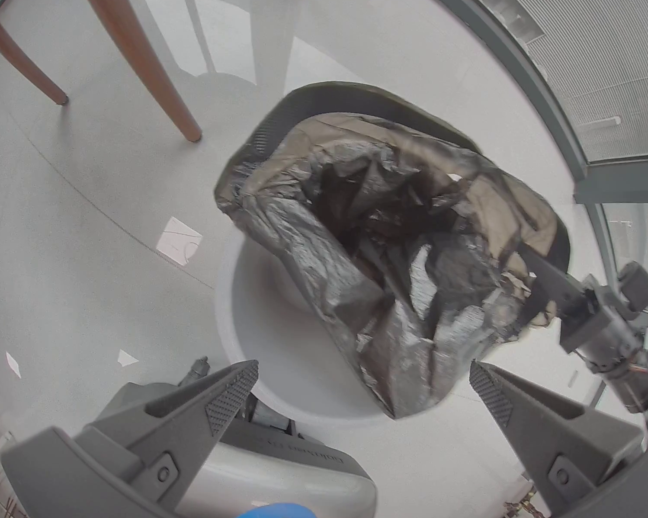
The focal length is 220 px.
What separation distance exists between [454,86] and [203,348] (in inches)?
30.62

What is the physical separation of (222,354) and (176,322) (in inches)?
3.90

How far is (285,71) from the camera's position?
1.101 ft

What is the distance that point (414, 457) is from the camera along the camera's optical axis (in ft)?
1.595

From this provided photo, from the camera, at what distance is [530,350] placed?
21.82 inches

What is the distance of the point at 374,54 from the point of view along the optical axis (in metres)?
0.357

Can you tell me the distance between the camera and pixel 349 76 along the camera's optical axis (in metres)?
0.356

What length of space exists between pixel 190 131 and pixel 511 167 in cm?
72.6

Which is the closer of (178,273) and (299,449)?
(299,449)

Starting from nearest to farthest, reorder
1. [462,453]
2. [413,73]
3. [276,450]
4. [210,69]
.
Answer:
[276,450]
[210,69]
[413,73]
[462,453]

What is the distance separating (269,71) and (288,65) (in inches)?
1.44

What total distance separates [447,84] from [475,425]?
100.4cm

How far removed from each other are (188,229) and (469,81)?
0.716 m

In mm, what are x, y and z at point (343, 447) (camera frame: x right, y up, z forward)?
(31, -435, 425)

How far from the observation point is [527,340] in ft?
1.783

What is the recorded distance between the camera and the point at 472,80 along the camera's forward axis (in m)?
0.403

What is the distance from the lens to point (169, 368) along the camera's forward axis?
1.184 feet

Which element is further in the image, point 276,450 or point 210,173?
point 210,173

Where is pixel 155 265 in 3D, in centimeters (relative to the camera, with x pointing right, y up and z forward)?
(-28.9, -1.1, 34.1)

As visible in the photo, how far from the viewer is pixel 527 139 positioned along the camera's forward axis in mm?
458

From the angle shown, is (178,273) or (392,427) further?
(392,427)

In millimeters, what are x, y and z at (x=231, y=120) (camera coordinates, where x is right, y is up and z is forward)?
(-163, 230, 334)

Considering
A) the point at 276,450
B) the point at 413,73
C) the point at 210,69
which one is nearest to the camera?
the point at 276,450
